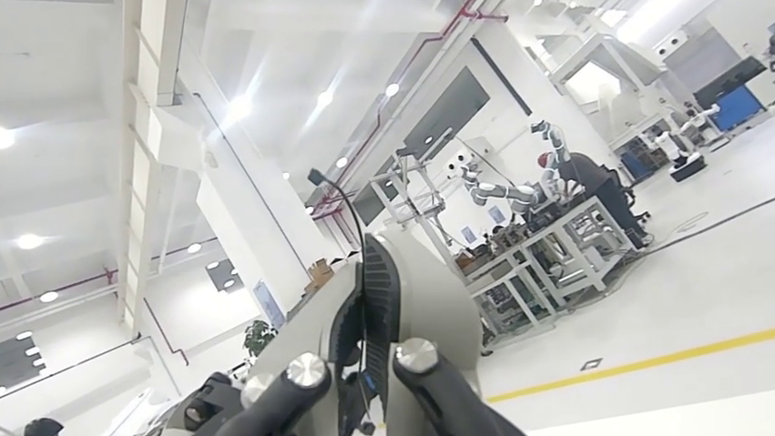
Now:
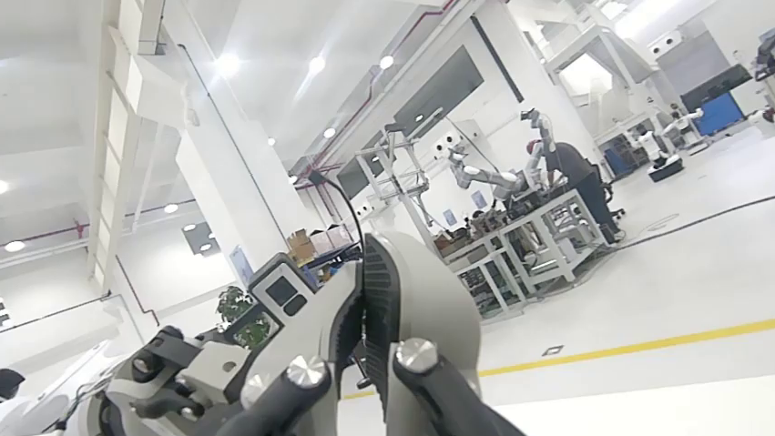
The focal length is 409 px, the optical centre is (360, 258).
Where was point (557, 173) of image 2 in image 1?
[572, 183]
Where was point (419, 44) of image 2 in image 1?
[422, 69]
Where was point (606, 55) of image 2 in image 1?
[611, 61]
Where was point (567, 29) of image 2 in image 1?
[569, 40]
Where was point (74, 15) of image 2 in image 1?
[97, 77]
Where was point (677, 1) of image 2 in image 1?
[677, 2]
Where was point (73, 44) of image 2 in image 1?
[97, 102]
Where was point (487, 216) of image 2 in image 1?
[507, 230]
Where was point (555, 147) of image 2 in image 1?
[570, 156]
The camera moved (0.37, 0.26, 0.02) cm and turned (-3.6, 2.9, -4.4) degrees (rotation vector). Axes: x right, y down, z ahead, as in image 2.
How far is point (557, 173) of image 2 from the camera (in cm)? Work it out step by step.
Match in image 1: (572, 183)
Lens distortion: small
With the camera's turn undone = (572, 183) rotated by (3.6, -2.9, 4.4) degrees = (555, 174)
Parallax in x = 555 − 557 = -2 px, too small to triangulate
Estimated depth ≈ 429.9 cm
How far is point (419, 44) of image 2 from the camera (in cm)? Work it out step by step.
Match in image 1: (422, 69)
Lens distortion: small
With the camera's turn undone = (422, 69) rotated by (3.6, -2.9, 4.4) degrees = (418, 43)
Parallax in x = 418 − 419 = -1 px, too small to triangulate
Estimated depth ≈ 576.5 cm
